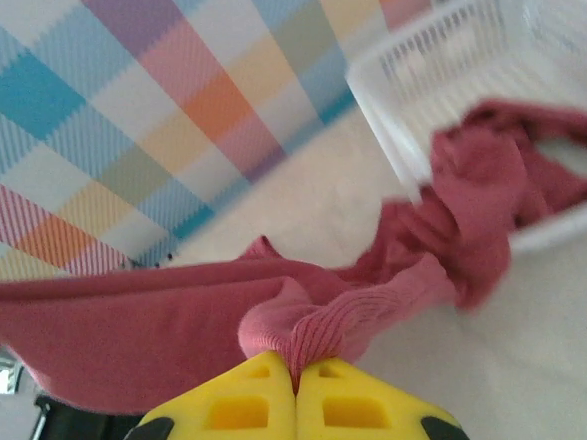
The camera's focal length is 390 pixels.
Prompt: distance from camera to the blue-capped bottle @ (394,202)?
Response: I can't see the blue-capped bottle here.

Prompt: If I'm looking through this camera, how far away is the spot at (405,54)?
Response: About 53.3 cm

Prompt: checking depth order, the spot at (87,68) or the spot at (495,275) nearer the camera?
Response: The spot at (495,275)

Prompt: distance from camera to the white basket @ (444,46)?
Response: About 53.3 cm

